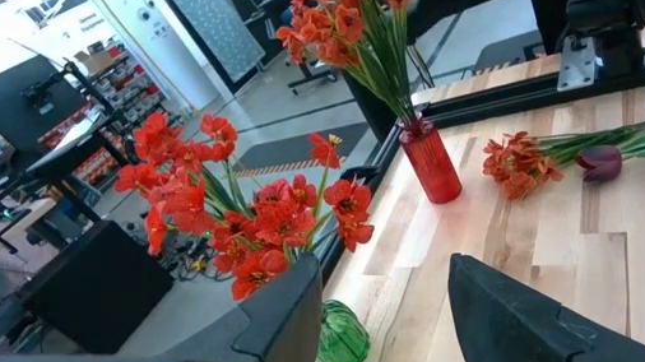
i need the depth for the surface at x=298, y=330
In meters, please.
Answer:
approximately 0.08 m
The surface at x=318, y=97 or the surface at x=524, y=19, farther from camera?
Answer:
the surface at x=318, y=97
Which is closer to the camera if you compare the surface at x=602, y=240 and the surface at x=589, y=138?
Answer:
the surface at x=602, y=240
